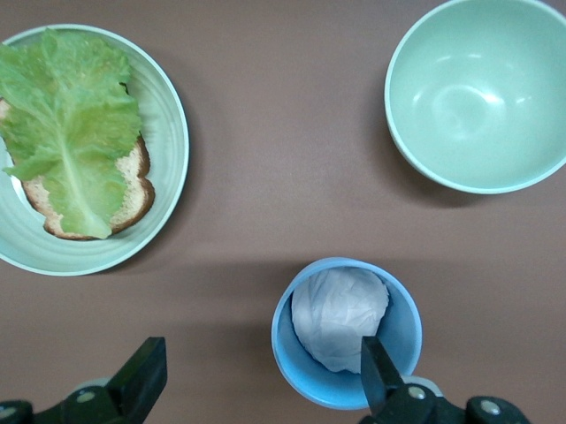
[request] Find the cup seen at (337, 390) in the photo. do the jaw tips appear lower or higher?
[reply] Higher.
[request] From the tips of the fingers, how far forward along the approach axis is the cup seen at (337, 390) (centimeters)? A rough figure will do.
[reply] 3cm.
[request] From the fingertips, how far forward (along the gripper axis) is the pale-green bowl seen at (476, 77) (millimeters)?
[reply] 113mm.
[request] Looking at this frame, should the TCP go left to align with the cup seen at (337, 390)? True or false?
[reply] False.
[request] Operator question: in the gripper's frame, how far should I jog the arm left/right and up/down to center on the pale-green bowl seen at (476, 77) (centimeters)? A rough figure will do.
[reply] Right by 16cm and up by 16cm.
